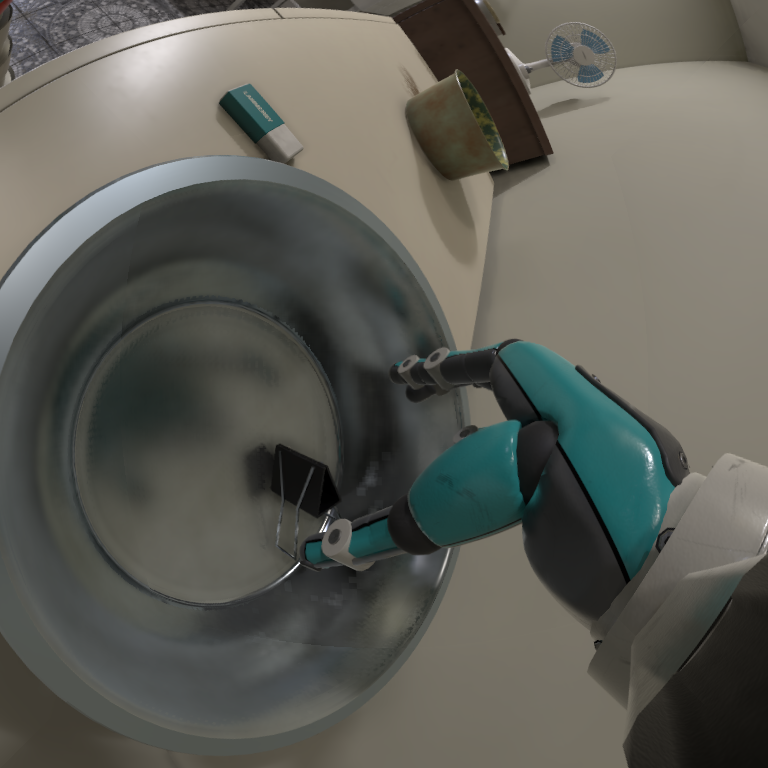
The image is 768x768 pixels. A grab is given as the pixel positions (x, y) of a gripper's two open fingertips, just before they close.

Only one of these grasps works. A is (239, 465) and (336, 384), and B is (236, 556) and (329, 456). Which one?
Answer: B

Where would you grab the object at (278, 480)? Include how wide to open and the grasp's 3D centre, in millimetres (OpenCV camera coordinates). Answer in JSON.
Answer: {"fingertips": [[237, 499], [335, 476]], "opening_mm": 60, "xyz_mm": [-45, 50, 154]}

